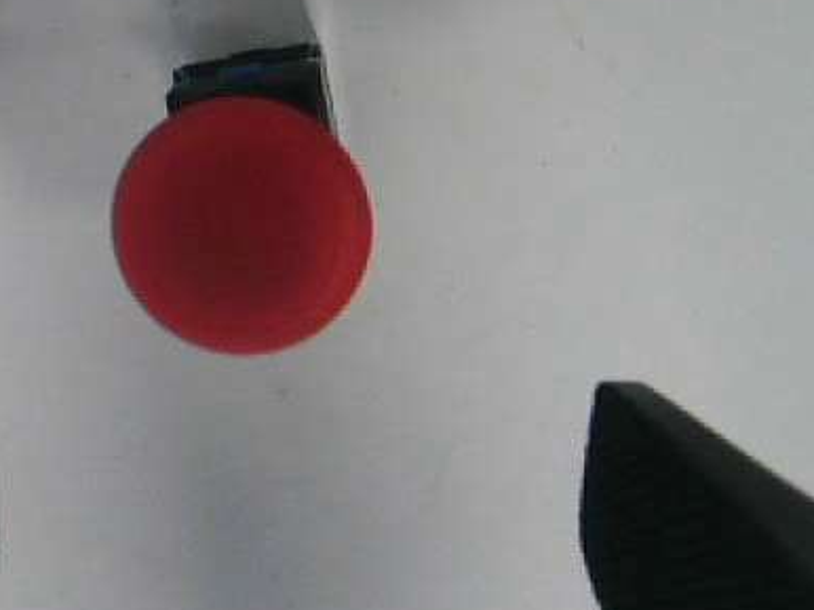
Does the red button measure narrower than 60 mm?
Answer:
Yes.
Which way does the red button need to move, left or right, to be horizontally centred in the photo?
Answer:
Right.
